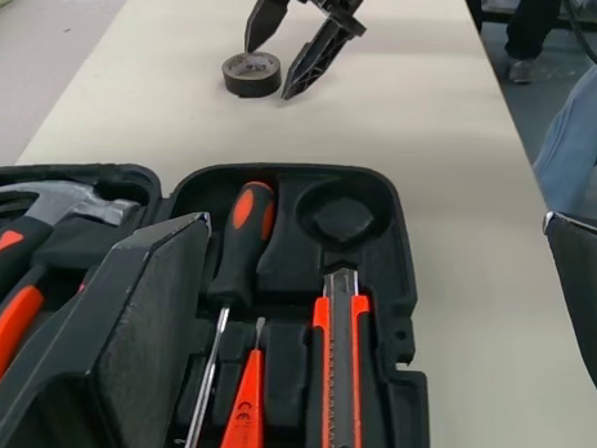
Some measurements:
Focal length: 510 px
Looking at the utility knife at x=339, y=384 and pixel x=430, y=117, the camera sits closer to the utility knife at x=339, y=384.
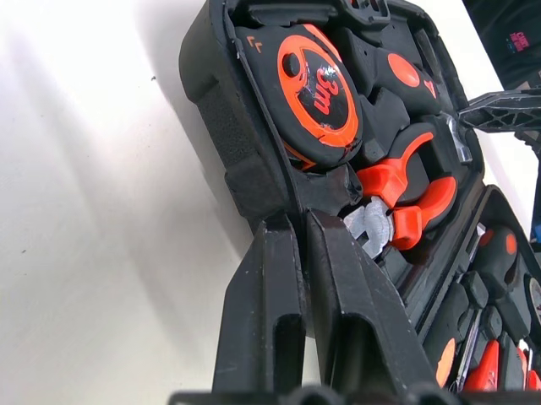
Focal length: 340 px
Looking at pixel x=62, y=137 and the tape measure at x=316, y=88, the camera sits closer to pixel x=62, y=137.
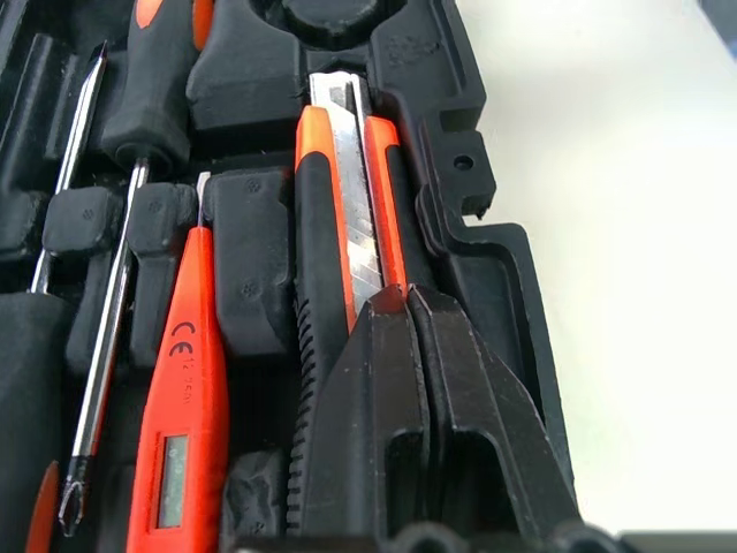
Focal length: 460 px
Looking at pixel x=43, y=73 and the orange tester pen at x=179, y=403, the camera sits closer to the orange tester pen at x=179, y=403.
